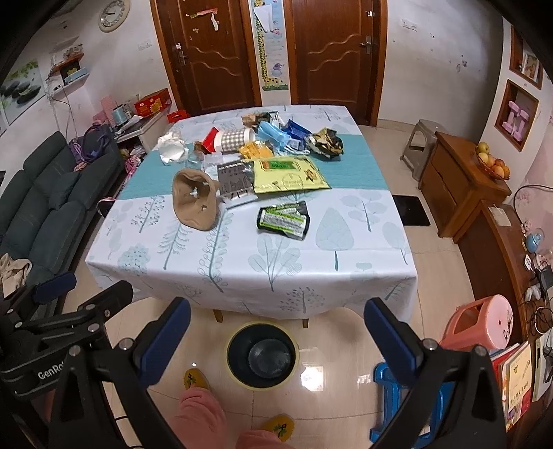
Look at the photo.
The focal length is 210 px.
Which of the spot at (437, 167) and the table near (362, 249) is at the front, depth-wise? the table near (362, 249)
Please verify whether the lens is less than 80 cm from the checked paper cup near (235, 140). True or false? true
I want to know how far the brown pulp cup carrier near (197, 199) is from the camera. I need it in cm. 37.5 cm
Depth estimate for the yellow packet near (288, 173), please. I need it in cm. 37.0 cm
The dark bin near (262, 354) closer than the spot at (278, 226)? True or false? false
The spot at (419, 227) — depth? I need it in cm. 110.1 cm
